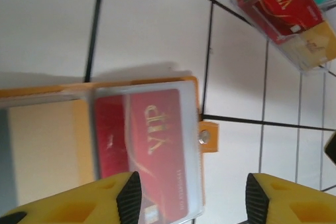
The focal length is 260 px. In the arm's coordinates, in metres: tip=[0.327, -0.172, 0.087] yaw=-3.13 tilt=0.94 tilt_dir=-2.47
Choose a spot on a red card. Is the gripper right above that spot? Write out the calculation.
Red card: at (152, 151)
Going straight down, the gripper lands at: (101, 159)
Error right in the picture ≈ 0.031 m
Error up in the picture ≈ 0.002 m
Picture right, in the arm's axes = (cos(yaw), sin(yaw)) = (cos(-3.13), sin(-3.13)) = (-1.000, -0.012)
Picture up, in the arm's axes = (-sin(yaw), cos(yaw)) = (0.012, -1.000)
Move = error right × picture right + error up × picture up = 0.031 × (-1.000, -0.012) + 0.002 × (0.012, -1.000) = (-0.031, -0.002) m
Target = tip + move = (0.327, -0.172) + (-0.031, -0.002) = (0.296, -0.174) m
Distance to move = √((-0.031)² + (-0.002)²) = 0.031 m
Lined up (within 0.02 m)? 0.031 ≥ 0.02, so no
